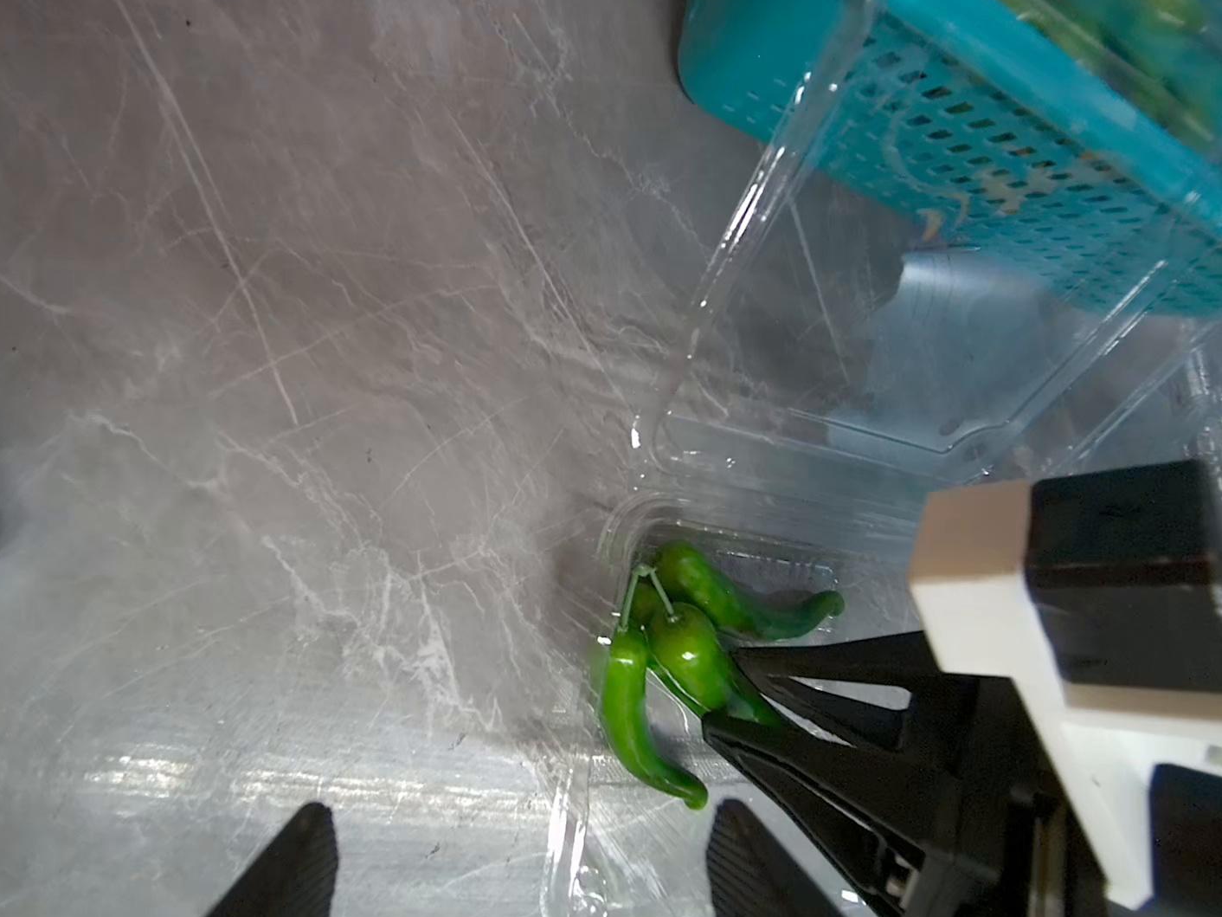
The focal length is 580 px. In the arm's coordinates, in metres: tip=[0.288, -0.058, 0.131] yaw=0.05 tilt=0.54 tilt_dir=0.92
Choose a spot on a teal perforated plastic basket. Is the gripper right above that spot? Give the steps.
Teal perforated plastic basket: pixel (1018, 145)
Where the gripper would land: (408, 638)
Gap right in the picture ≈ 0.180 m
Gap up in the picture ≈ 0.150 m
Picture right, in the arm's axes = (cos(yaw), sin(yaw)) = (cos(0.05), sin(0.05)) = (0.999, 0.050)
Picture up, in the arm's axes = (-sin(yaw), cos(yaw)) = (-0.050, 0.999)
Move = gap right × picture right + gap up × picture up = 0.180 × (0.999, 0.050) + 0.150 × (-0.050, 0.999) = (0.172, 0.159) m
New position = tip + move = (0.288, -0.058) + (0.172, 0.159) = (0.460, 0.101) m
Length of the move = √(0.172² + 0.159²) = 0.234 m
Lined up (within 0.02 m)? 0.234 ≥ 0.02, so no
